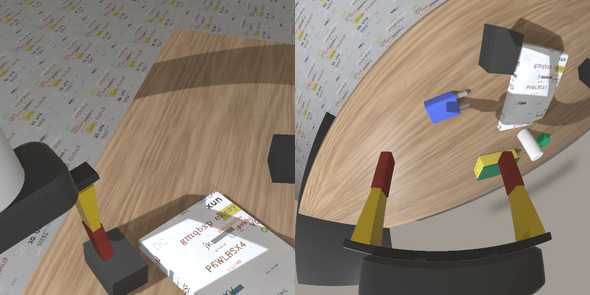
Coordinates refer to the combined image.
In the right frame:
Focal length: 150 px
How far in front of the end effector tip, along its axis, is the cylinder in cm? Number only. 12.7
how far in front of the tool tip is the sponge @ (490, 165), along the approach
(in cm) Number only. 13.1
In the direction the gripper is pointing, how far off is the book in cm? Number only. 13.5
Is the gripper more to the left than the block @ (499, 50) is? Yes.
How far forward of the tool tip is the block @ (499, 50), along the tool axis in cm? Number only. 9.4
